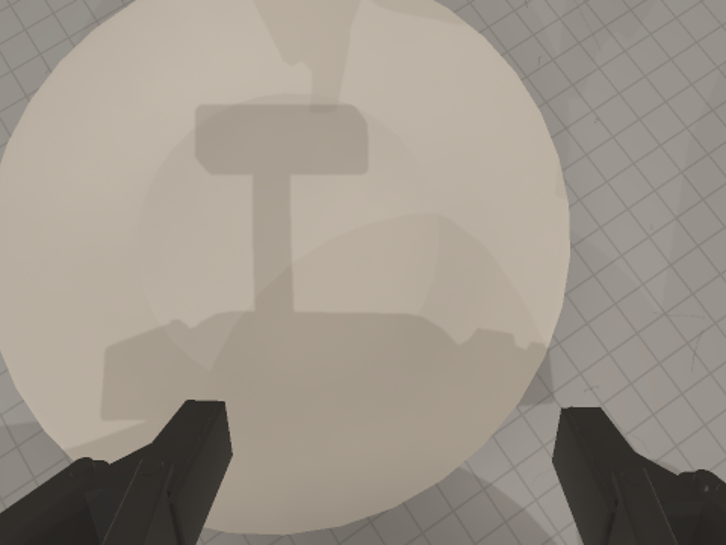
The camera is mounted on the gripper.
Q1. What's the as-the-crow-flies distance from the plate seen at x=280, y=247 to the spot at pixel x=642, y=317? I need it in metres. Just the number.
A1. 0.153

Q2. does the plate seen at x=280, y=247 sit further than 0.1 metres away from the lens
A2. Yes

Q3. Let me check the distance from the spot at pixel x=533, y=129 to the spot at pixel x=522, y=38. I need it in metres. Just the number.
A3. 0.059

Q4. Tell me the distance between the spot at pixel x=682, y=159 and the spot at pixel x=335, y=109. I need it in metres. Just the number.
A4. 0.153

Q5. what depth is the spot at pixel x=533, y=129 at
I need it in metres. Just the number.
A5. 0.192

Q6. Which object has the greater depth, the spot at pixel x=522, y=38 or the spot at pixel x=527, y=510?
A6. spot at pixel x=522, y=38

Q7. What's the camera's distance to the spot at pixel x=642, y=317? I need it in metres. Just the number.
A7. 0.202

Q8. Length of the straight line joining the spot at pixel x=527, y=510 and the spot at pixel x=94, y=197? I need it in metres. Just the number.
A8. 0.215

